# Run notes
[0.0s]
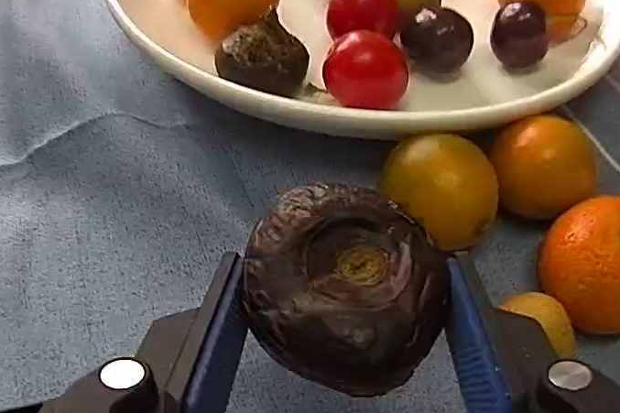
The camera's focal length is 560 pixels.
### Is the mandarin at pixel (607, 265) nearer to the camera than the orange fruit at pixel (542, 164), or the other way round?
The mandarin.

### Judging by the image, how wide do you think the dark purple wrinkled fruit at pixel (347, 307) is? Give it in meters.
0.045 metres.

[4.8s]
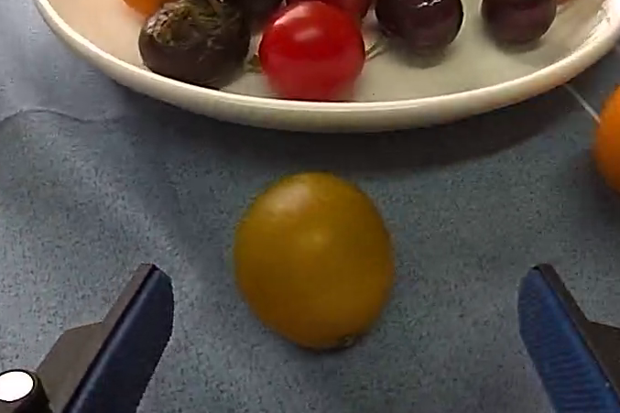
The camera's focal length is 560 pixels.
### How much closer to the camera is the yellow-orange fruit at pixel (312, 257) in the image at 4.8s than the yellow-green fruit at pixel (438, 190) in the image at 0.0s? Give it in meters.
0.044 metres.

